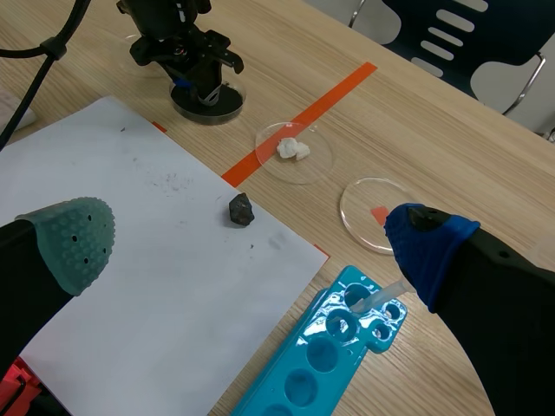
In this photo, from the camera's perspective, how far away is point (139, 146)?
349 mm

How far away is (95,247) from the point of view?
0.098m

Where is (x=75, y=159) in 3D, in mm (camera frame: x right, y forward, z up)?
(-202, 326, 46)

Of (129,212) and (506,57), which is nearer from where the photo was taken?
(129,212)

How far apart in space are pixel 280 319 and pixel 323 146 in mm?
208

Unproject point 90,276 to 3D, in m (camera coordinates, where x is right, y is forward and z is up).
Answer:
(-0.056, 0.098, -0.021)

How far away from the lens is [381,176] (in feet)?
1.279

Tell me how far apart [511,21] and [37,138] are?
3.559 ft

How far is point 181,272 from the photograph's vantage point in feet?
0.935

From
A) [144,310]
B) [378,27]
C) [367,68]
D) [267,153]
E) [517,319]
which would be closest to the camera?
[517,319]

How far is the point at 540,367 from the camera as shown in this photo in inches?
2.52

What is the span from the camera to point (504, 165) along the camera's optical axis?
0.440 meters

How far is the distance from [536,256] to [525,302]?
1.245 ft

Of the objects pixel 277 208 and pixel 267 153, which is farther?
pixel 267 153

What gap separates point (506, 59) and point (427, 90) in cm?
66.3

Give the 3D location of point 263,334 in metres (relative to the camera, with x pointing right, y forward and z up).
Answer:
(-0.016, 0.270, -0.102)

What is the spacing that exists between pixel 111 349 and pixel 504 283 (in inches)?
10.21

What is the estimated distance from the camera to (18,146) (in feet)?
1.055

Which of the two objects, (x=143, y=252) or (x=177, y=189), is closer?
(x=143, y=252)

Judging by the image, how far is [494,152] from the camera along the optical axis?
453mm

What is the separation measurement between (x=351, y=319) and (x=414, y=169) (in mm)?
215

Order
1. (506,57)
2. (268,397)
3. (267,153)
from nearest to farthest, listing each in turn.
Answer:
(268,397), (267,153), (506,57)

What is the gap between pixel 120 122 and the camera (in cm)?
36.1
